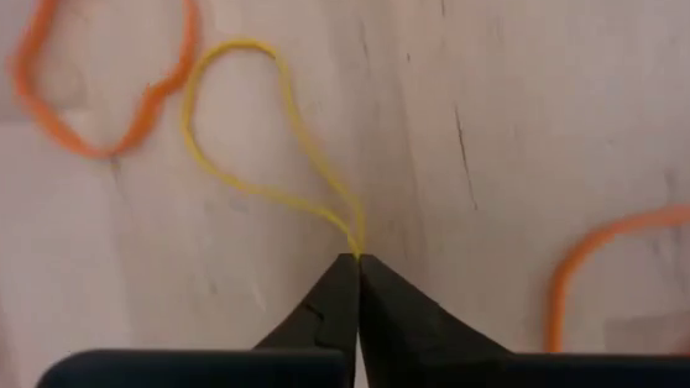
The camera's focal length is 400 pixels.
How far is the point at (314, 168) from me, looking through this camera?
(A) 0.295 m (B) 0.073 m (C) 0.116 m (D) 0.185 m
(C) 0.116 m
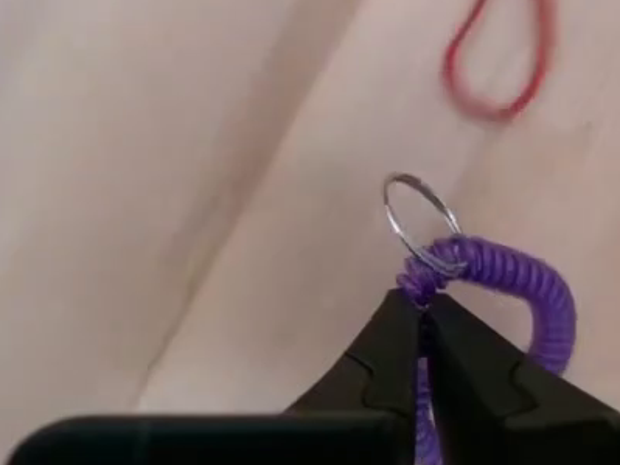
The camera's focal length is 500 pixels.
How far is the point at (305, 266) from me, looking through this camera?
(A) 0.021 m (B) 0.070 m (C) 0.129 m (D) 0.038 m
(C) 0.129 m
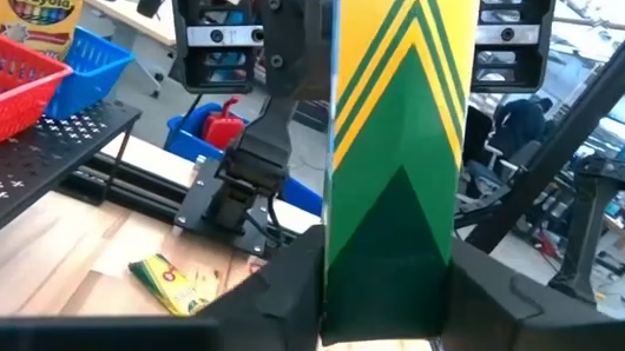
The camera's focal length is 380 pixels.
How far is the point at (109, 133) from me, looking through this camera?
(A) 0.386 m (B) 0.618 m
(A) 0.386 m
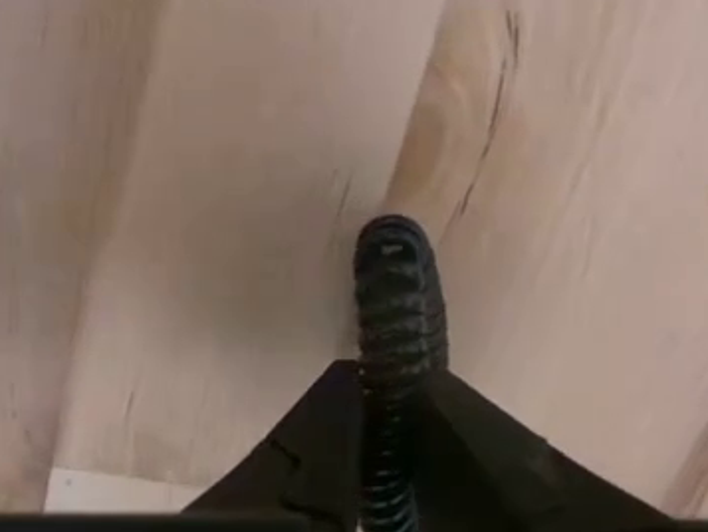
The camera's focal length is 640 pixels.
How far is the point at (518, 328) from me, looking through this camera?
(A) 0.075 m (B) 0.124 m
(B) 0.124 m
